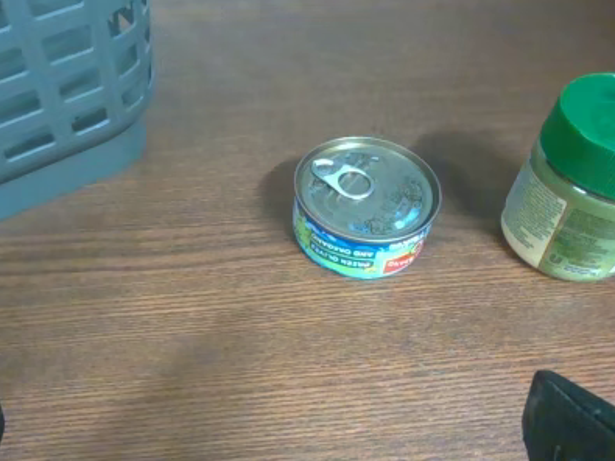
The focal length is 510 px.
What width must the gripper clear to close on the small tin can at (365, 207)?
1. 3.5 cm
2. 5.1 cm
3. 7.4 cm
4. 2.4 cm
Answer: 3
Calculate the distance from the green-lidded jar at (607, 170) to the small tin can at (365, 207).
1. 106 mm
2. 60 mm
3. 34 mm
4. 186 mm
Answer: 1
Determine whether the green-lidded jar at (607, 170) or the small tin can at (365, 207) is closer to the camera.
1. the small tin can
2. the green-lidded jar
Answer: 2
